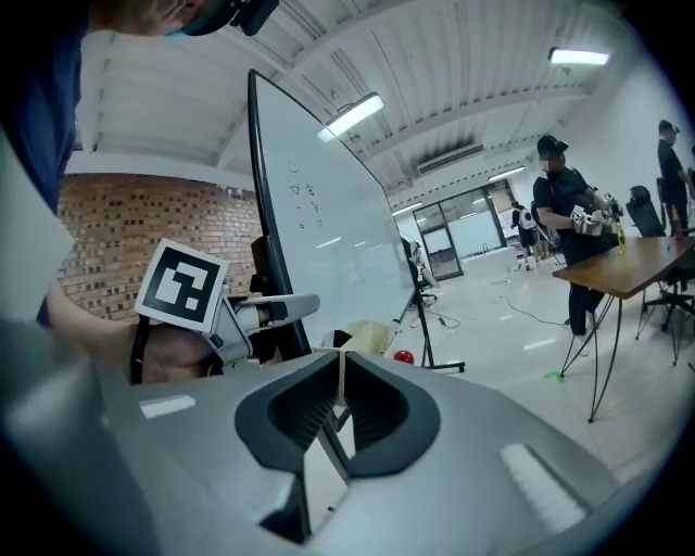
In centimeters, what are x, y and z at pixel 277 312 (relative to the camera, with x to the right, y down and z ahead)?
(-6.8, 3.6, 14.6)

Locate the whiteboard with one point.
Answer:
(325, 228)

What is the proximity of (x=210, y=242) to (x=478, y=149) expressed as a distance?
3.795 meters

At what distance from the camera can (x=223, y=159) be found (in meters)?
1.172

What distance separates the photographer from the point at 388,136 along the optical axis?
179.0 centimetres

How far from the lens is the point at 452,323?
1.794m

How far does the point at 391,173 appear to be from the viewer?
2.718 meters

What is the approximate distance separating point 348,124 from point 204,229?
150.8 cm

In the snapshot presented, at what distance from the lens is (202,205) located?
42.81 inches

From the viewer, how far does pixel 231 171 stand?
1.373 metres

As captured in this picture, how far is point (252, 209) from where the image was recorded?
5.055 feet

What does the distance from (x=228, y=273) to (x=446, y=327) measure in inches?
93.19

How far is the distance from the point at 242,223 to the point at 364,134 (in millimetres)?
1803

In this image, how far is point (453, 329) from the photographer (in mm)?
1659

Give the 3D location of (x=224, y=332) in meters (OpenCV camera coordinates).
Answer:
(-0.099, 0.046, 0.108)
